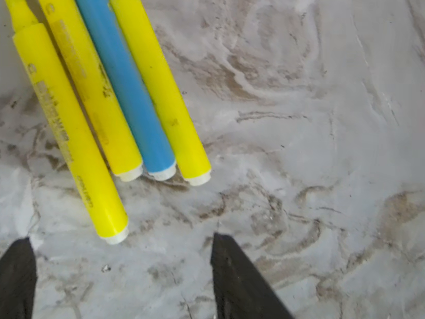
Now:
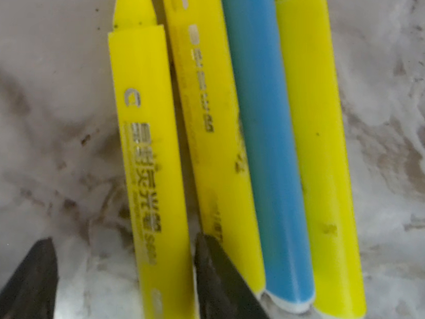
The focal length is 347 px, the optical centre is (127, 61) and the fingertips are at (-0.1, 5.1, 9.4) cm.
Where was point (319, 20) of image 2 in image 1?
[135, 3]
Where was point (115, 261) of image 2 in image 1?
[49, 178]
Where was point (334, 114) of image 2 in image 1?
[159, 54]
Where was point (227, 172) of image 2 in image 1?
[100, 98]
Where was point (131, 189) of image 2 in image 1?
[49, 125]
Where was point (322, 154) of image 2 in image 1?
[157, 78]
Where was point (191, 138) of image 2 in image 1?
[77, 86]
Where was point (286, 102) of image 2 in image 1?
[128, 53]
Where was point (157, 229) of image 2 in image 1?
[66, 139]
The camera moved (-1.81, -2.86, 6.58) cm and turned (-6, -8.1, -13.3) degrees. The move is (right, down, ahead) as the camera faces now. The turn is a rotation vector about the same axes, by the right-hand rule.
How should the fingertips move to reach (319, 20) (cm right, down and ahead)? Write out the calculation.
Same point in image 1: (135, 3)
Lens distortion: small
Without the rotation = (135, 3) rotated by (6, 8.1, 13.3) degrees = (203, -27)
Shift in x = 203 − 319 = -116 px
Pixels from centre = 203 − 127 = 76 px
Depth = (focal length × move right − pixels from centre × move ahead) ÷ shift = (347 × (-1.81) − 76 × 6.58) ÷ (-116) = (-628.07 − 500.08) ÷ (-116) = -1128.15 ÷ (-116) = 9.7 cm
Right of the camera = (x − centre x) × depth ÷ focal length = (319 − 127) × 9.7 ÷ 347 = 5.4 cm
Down from the camera = (y − centre y) × depth ÷ focal length = (20 − 61) × 9.7 ÷ 347 = -1.1 cm
Offset = (right, down, depth) − fingertips = (5.4, -1.1, 9.7) − (-0.1, 5.1, 9.4) = (5.5, -6.2, 0.3) cm
If I closed now, would that point be between the fingertips? no
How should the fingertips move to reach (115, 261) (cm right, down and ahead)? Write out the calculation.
Same point in image 1: (49, 178)
Lens distortion: small
Without the rotation = (49, 178) rotated by (6, 8.1, 13.3) degrees = (81, 122)
Shift in y = 122 − 261 = -139 px
Pixels from centre = 122 − 61 = 61 px
Depth = (focal length × move down − pixels from centre × move ahead) ÷ shift = (347 × (-2.86) − 61 × 6.58) ÷ (-139) = (-992.42 − 401.38) ÷ (-139) = -1393.8 ÷ (-139) = 10.0 cm
Right of the camera ≈ -0.3 cm
Down from the camera ≈ 5.4 cm
Offset = (right, down, depth) − fingertips = (-0.3, 5.4, 10.0) − (-0.1, 5.1, 9.4) = (-0.2, 0.3, 0.6) cm
If I closed now, would that point be between the fingertips? yes
